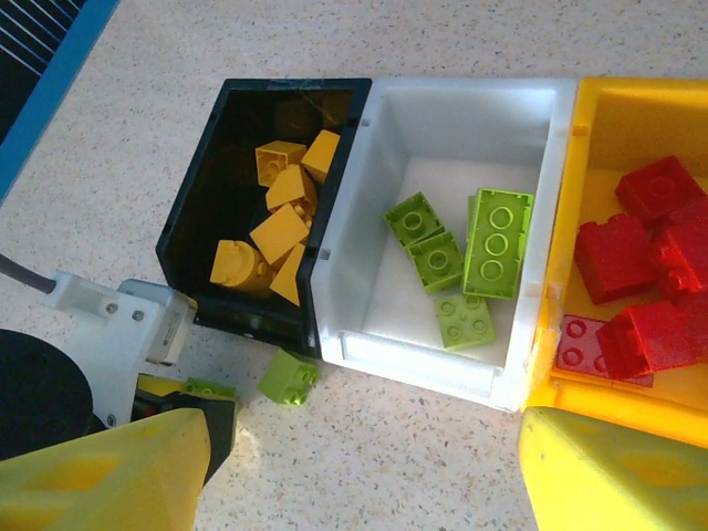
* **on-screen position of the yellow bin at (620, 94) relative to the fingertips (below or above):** above
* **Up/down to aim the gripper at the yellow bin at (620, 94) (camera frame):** up
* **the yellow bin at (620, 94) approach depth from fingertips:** 17 cm
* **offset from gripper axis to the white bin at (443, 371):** right: 5 cm / down: 9 cm
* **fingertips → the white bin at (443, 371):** 16 cm
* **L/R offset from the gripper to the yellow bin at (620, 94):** right: 14 cm
